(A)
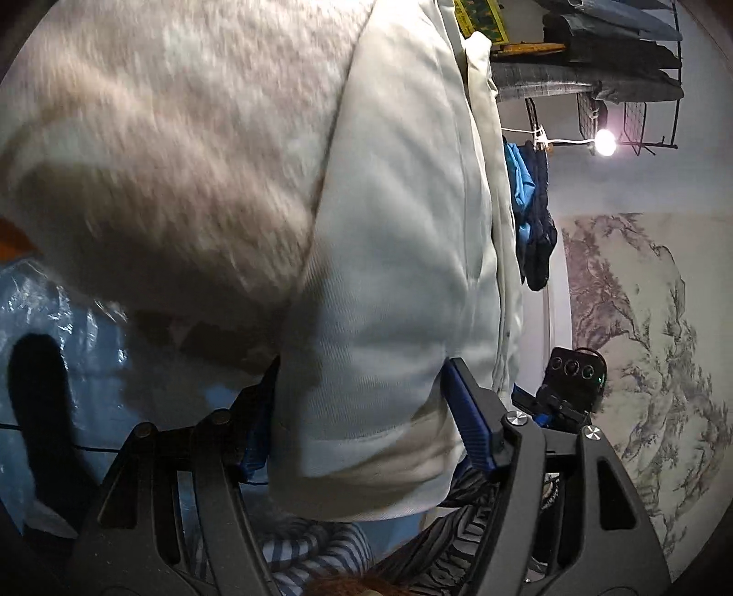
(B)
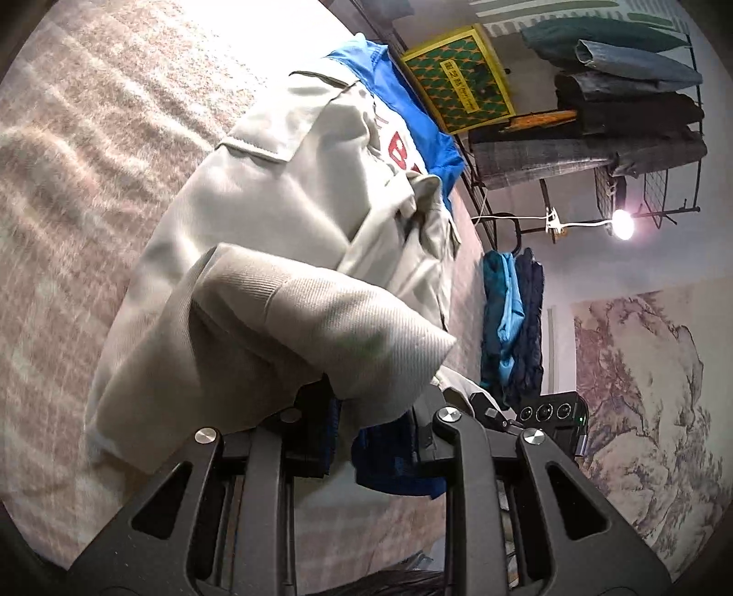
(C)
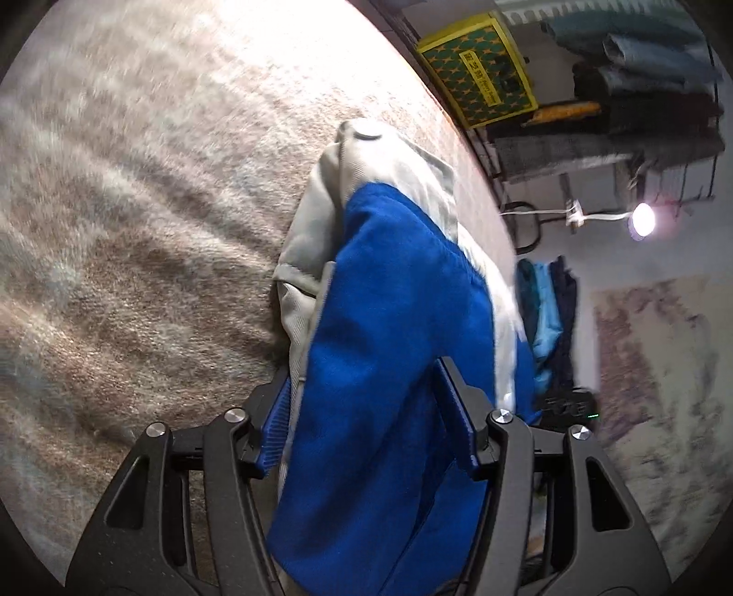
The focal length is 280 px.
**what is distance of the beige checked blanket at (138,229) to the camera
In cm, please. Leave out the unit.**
7.8

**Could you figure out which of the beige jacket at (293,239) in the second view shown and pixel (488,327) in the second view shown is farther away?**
pixel (488,327) in the second view shown

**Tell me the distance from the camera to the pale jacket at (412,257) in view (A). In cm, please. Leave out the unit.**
8.4

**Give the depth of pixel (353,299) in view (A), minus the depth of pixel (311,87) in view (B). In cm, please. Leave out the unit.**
-9.3

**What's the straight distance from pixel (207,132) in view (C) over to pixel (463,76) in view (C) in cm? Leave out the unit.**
88.4

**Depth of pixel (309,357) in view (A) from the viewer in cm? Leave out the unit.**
7.2

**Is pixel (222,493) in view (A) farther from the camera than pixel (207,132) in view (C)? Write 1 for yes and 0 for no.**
0

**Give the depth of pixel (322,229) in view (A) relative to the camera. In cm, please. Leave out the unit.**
7.0

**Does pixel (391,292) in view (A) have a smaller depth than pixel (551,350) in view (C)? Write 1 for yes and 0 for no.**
1

